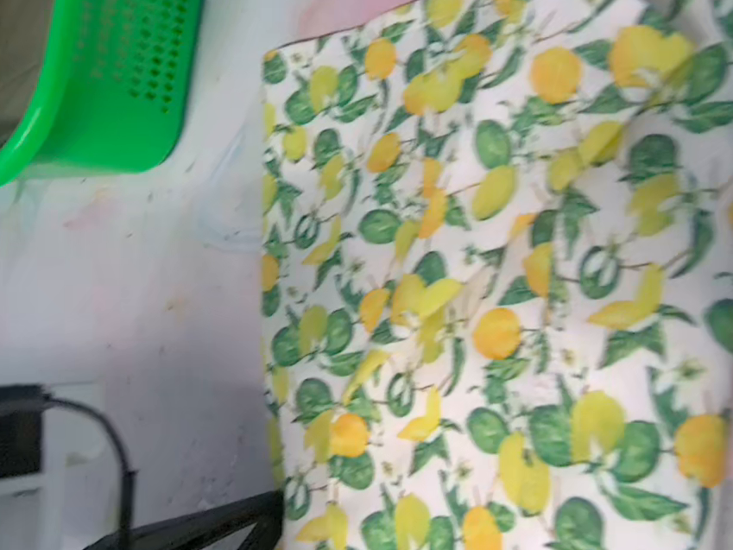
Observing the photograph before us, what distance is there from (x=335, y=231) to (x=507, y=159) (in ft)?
0.37

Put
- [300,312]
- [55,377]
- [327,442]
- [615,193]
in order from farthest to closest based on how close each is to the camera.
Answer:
[55,377] → [300,312] → [327,442] → [615,193]

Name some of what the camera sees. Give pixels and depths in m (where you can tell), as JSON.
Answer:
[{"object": "green mesh basket", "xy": [134, 3]}, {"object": "printed cloth", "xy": [503, 271], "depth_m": 0.263}]

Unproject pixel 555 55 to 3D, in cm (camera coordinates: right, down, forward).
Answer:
(8.7, -9.3, 25.2)

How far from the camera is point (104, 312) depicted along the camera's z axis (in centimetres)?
47.3

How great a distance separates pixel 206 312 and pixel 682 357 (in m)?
0.29

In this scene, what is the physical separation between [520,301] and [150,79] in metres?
0.29

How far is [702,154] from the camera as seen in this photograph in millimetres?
213

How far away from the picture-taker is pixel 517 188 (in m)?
0.26

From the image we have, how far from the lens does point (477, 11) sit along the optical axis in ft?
0.97

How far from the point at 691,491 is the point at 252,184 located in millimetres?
298

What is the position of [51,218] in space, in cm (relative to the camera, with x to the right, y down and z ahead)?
(-25.2, -4.5, 54.7)

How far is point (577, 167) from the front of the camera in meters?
0.24

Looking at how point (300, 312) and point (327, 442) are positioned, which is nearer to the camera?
point (327, 442)

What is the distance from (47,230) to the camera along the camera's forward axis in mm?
548

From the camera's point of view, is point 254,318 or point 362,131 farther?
point 254,318

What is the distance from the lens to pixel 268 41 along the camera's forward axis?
1.314 ft

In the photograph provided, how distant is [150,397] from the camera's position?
0.42 m
